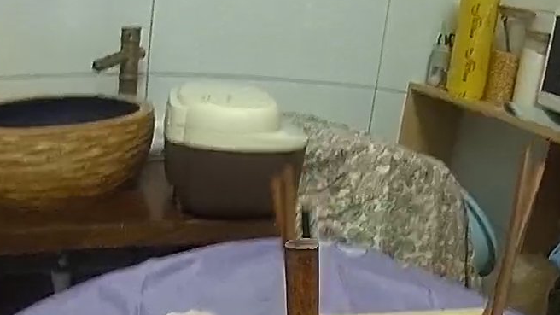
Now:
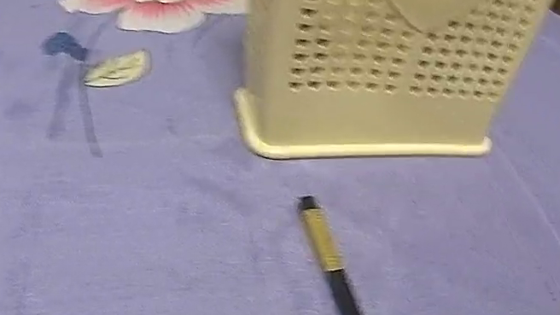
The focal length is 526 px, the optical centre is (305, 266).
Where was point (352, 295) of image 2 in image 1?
out of view
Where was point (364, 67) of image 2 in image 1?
out of view
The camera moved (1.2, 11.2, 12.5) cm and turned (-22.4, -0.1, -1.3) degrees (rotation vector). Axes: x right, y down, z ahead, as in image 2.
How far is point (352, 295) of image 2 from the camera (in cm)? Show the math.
In image 1: out of view, so can't triangulate
Estimated depth ≈ 19.2 cm
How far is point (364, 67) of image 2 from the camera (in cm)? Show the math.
In image 1: out of view, so can't triangulate
Estimated depth ≈ 21.4 cm
